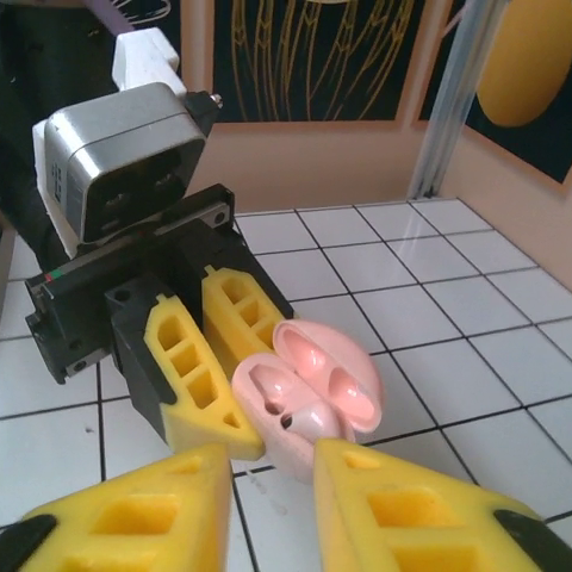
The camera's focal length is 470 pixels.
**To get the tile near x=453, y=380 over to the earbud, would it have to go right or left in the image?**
left

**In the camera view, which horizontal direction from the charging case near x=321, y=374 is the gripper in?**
left

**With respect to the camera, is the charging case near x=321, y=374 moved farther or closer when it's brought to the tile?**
farther

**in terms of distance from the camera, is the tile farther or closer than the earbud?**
farther

